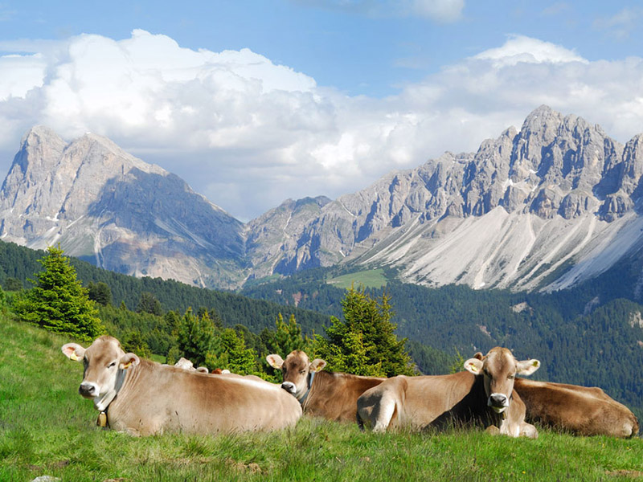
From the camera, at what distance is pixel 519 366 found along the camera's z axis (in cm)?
1177

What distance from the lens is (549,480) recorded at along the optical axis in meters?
7.30

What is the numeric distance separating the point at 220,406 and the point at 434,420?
516 cm

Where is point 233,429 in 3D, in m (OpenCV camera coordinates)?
(-1.70, 3.65, 10.21)

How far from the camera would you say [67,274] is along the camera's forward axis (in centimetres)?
4647

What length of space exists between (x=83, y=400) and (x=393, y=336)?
95.4 feet

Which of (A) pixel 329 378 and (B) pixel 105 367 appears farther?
(A) pixel 329 378

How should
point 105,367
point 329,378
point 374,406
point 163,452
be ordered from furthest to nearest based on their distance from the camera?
1. point 329,378
2. point 374,406
3. point 105,367
4. point 163,452

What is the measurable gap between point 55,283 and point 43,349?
25594 mm

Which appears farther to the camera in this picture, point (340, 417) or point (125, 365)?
point (340, 417)

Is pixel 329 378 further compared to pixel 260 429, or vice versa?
pixel 329 378

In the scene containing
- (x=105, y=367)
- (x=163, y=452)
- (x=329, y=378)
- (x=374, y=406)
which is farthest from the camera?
(x=329, y=378)

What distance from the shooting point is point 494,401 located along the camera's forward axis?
35.9 feet

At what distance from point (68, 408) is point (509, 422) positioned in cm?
1113

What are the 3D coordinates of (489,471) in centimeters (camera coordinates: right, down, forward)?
(242, 332, 761)

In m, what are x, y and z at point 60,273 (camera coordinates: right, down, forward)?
(-22.73, 2.84, 45.97)

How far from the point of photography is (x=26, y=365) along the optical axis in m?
20.2

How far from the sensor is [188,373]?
11406 millimetres

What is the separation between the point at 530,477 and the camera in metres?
7.45

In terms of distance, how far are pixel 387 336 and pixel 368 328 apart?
63.2 inches

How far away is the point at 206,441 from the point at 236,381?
10.4 feet

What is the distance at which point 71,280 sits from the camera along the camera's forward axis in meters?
46.9

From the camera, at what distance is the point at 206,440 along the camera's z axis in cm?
834
